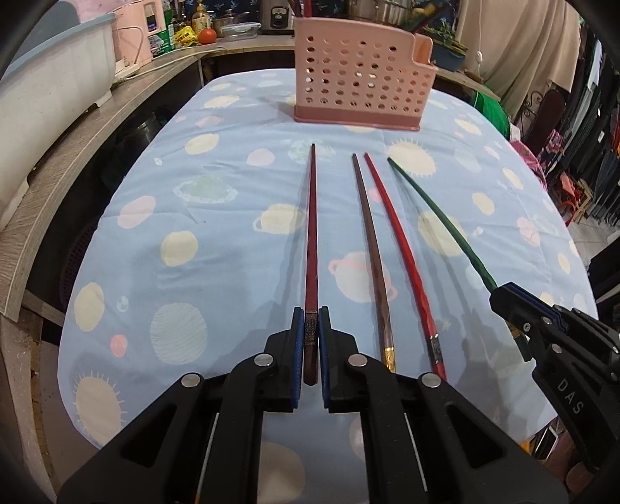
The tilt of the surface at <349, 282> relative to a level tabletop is 0°.
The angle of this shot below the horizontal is 59°.
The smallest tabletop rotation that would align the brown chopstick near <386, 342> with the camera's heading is 7°.
